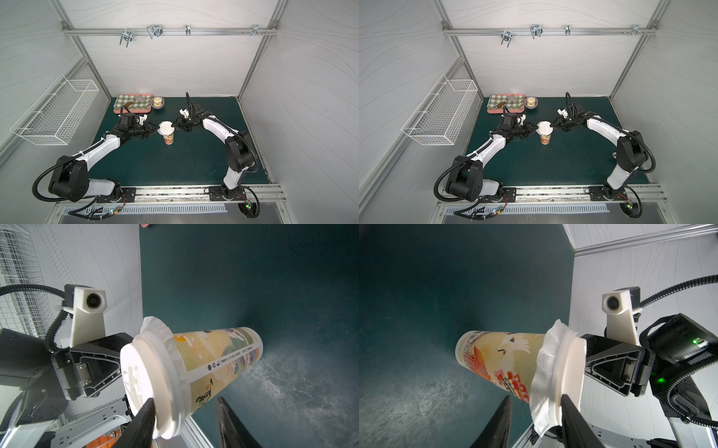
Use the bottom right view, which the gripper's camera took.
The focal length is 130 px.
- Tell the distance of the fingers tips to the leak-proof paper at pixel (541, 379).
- 1.8 centimetres
